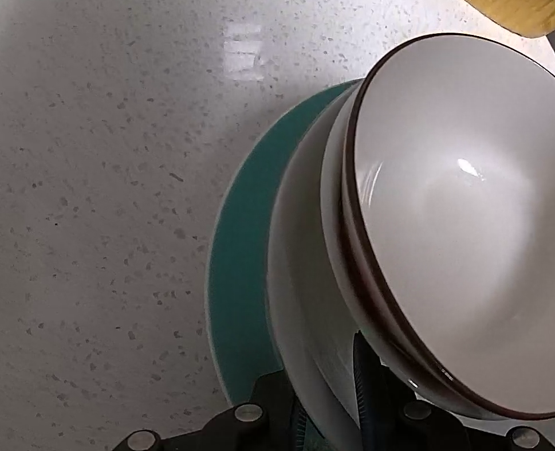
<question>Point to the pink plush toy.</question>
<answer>I can't spot any pink plush toy.</answer>
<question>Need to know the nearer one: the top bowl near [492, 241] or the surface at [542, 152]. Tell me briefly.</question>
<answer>The surface at [542, 152] is in front.</answer>
